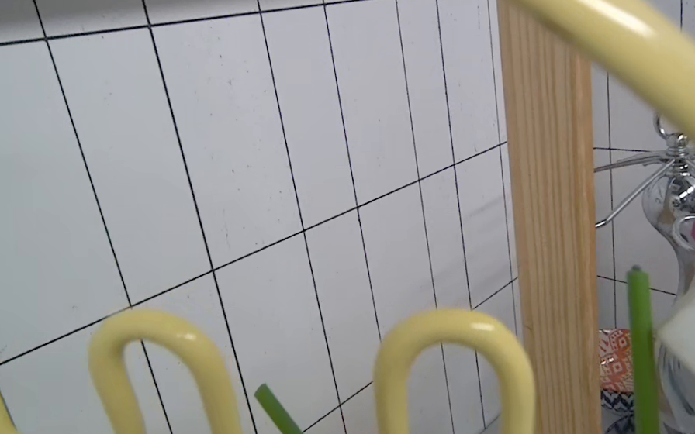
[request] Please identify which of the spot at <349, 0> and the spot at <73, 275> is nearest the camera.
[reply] I'd say the spot at <73, 275>.
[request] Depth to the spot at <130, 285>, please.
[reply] I'd estimate 347mm.
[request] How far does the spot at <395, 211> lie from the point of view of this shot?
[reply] 478mm or so.
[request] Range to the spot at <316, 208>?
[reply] 426mm or so.
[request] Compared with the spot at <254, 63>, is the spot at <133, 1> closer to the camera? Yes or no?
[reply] yes
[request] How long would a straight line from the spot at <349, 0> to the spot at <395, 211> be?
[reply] About 176mm.
